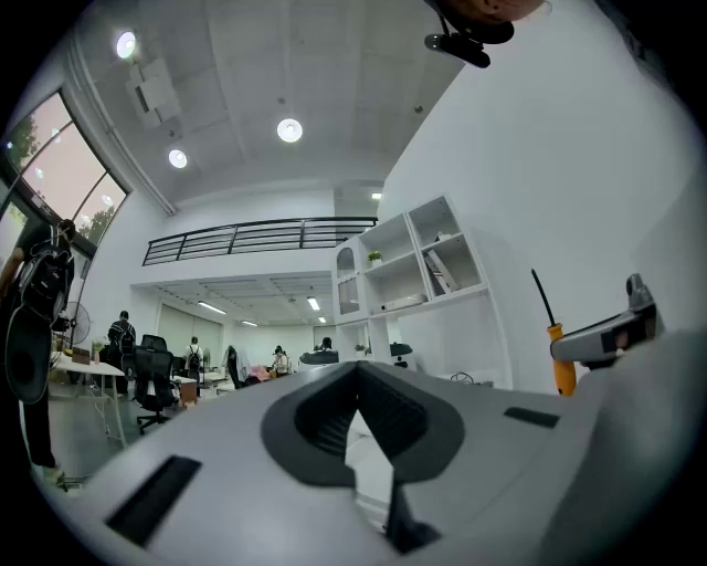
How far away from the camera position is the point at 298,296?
13.757 feet

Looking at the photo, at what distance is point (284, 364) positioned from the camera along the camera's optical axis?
4.310 meters

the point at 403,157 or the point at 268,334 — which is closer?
the point at 403,157

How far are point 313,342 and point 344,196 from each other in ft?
16.134

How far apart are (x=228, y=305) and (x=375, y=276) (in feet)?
17.390

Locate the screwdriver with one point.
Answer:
(563,370)

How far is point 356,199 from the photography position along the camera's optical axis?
4.845 m

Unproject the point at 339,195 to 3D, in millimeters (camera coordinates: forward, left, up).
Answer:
(4530, 443, 2492)

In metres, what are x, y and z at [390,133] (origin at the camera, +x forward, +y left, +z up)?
(3.468, -0.930, 3.861)

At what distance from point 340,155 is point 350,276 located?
437.7cm

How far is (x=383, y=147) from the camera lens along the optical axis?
3.865m

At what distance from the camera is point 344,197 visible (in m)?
4.620

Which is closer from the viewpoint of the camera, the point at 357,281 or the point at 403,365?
the point at 357,281

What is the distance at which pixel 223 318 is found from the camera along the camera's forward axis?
5.133 m

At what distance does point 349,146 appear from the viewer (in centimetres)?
381.0

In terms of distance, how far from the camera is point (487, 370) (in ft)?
2.464

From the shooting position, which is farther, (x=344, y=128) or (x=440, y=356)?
(x=344, y=128)

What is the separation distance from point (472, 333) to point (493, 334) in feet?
0.667
